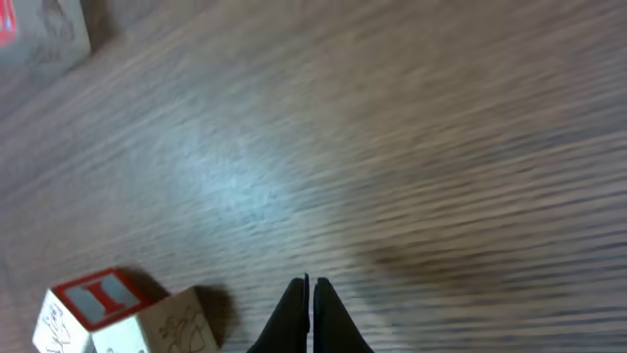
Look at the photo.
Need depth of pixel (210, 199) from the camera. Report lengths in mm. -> 134 mm.
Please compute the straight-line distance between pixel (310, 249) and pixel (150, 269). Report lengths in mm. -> 84 mm.
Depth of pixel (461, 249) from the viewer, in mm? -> 98 mm.
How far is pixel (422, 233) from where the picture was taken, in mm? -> 102 mm.
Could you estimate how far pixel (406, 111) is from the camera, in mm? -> 101 mm.
